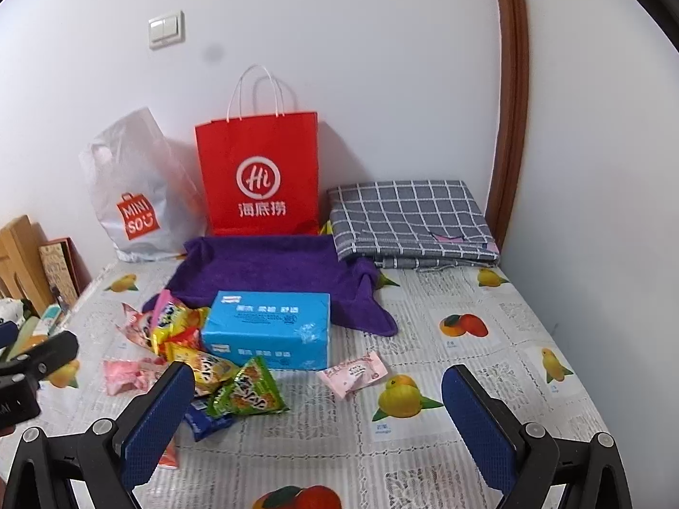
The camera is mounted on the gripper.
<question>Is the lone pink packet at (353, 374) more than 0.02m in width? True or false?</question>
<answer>True</answer>
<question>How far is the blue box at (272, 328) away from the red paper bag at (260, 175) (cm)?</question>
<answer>31.8cm</answer>
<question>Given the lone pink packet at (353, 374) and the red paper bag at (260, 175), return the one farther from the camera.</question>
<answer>The red paper bag</answer>
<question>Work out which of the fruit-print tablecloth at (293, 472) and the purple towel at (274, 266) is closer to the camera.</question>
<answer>The fruit-print tablecloth</answer>
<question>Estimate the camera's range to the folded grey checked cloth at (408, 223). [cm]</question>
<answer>57.7cm</answer>
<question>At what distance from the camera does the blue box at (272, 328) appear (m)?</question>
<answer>0.335m</answer>
